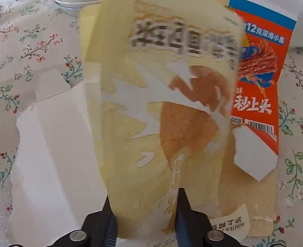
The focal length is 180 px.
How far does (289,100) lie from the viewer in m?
0.172

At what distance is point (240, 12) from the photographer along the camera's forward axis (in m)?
0.121

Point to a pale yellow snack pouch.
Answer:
(161, 104)

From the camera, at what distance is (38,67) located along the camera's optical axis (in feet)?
0.642

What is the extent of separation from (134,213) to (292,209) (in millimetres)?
123

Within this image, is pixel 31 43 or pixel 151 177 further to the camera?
pixel 31 43

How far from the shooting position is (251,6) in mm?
116

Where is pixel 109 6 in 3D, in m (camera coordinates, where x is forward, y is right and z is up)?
(0.059, -0.014, 0.039)

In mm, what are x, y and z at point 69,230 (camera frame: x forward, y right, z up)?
(116, -55, -71)

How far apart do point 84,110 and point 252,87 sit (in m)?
0.139

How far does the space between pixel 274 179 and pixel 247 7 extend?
12.9 centimetres

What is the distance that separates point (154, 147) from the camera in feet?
0.273

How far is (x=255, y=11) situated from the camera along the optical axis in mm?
118

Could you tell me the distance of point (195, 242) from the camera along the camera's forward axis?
2.71 inches

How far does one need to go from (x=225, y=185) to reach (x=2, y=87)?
24.2cm

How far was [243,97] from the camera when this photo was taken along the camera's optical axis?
0.150 meters

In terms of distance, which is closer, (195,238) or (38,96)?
(195,238)

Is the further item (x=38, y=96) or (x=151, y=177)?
(x=38, y=96)
